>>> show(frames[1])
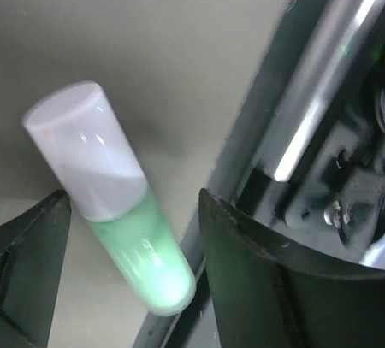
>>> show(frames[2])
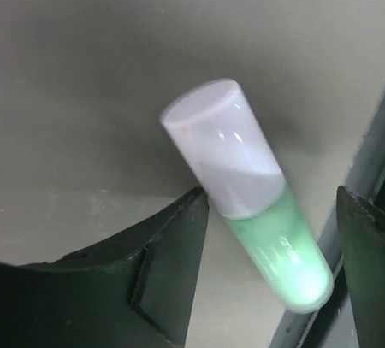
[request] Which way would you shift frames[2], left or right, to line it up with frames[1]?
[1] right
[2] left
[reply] [2] left
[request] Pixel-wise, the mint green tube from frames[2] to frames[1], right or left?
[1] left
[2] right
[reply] [1] left
